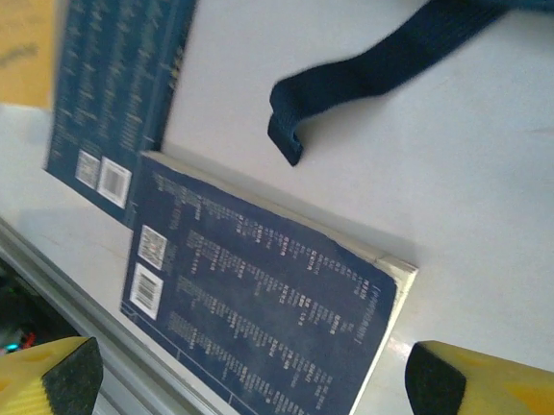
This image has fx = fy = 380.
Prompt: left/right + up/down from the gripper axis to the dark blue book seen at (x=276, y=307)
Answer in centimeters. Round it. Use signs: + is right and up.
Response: (1, -6)

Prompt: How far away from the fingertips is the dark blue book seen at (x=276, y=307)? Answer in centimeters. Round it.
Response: 12

